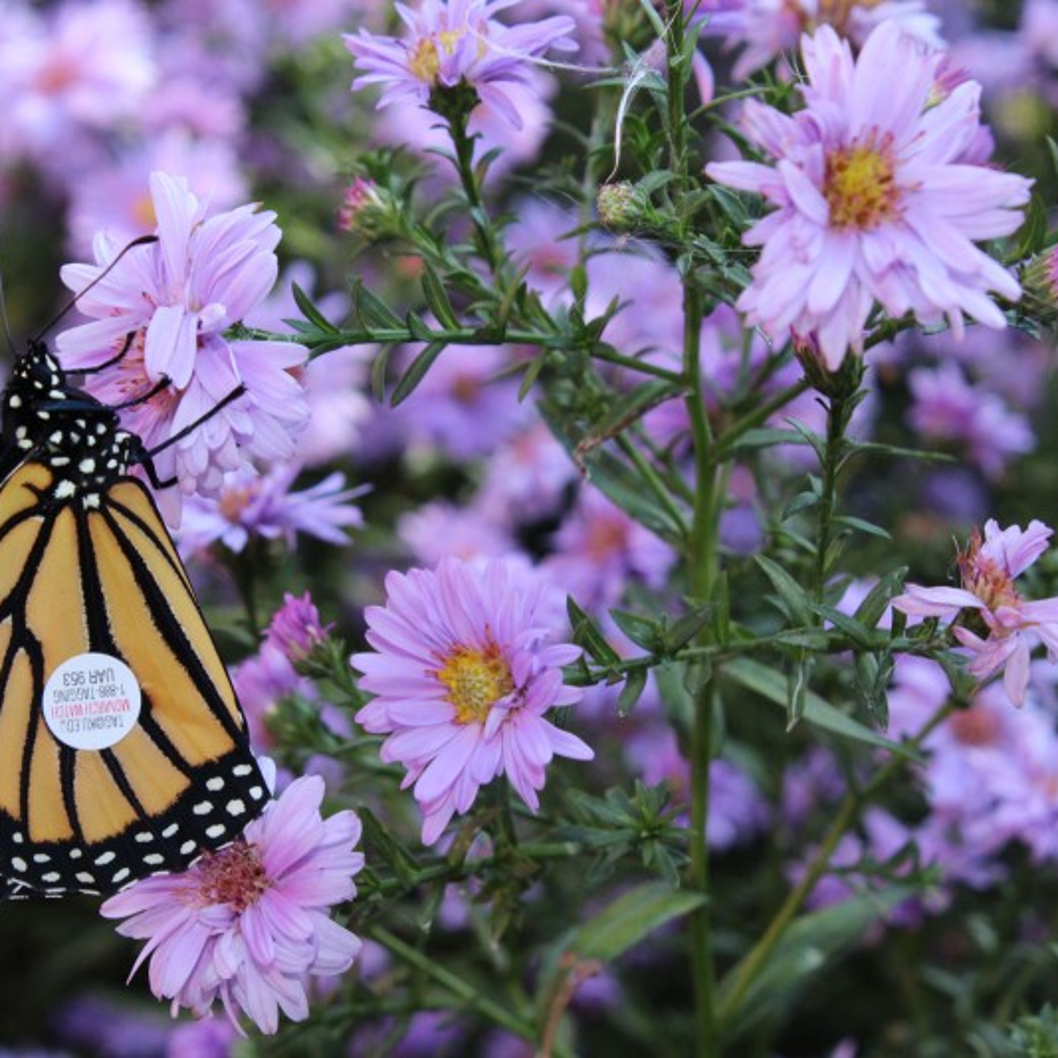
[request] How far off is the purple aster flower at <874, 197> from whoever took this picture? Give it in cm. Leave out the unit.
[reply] 19.1
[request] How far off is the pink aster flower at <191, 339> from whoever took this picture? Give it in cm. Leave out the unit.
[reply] 20.8
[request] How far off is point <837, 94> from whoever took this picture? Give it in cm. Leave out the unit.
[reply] 19.3
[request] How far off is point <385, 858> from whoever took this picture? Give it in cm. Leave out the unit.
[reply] 22.1
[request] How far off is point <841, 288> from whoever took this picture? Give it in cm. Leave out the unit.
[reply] 18.8
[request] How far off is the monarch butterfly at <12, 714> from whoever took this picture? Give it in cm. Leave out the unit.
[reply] 23.6
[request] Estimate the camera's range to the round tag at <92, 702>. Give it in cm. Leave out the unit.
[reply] 23.1
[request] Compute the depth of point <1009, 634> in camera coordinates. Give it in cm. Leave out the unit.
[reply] 20.3
